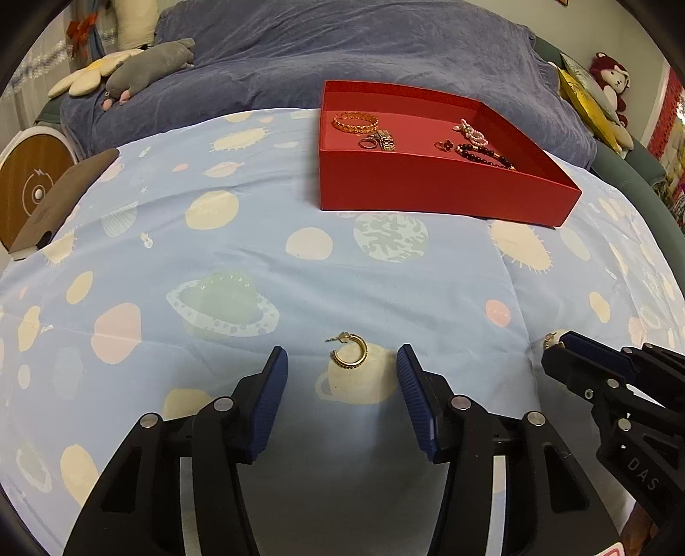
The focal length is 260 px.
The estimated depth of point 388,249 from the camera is 0.169 meters.
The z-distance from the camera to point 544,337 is 0.137 meters.
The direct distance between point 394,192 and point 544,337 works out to 0.145 meters.
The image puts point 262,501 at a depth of 0.084 meters.
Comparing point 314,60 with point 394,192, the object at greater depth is point 314,60.
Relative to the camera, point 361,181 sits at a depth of 0.168 meters.
